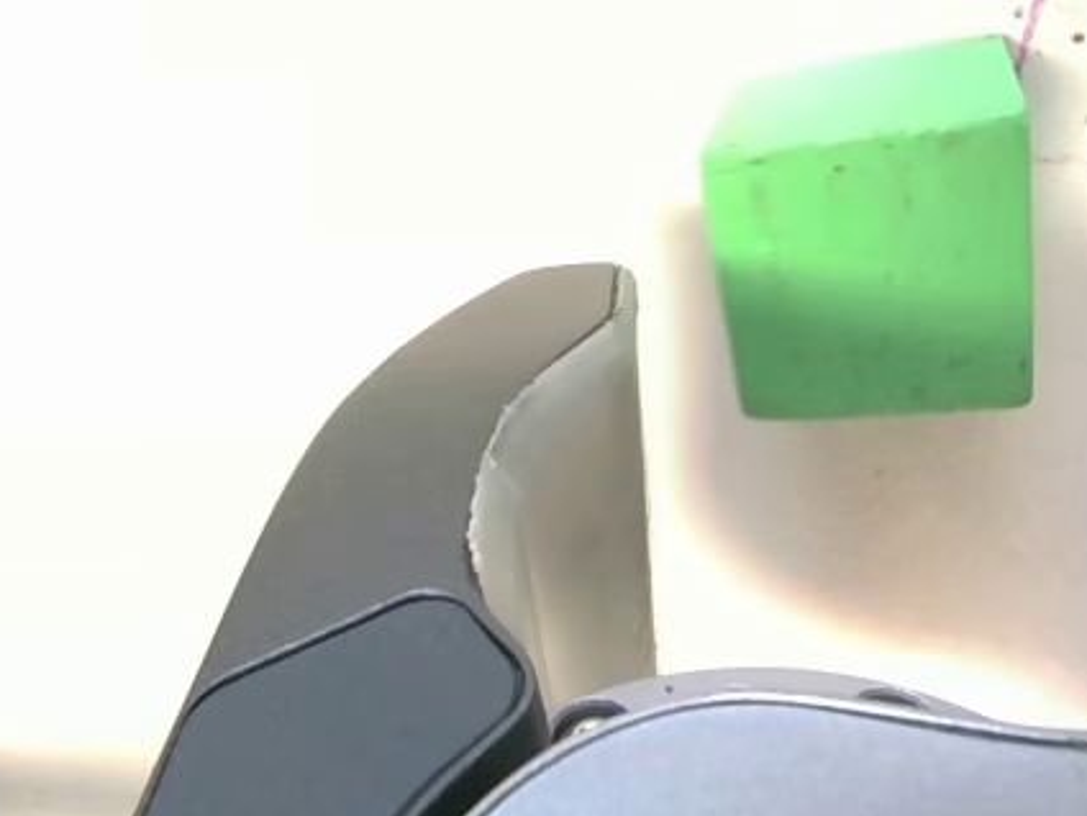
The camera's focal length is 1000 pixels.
Find the true width of the green cube. Tell me briefly. -> Around 3.9 cm, I'd say.
What depth does the camera see the green cube at? Tell me briefly. -> That's 12.4 cm.
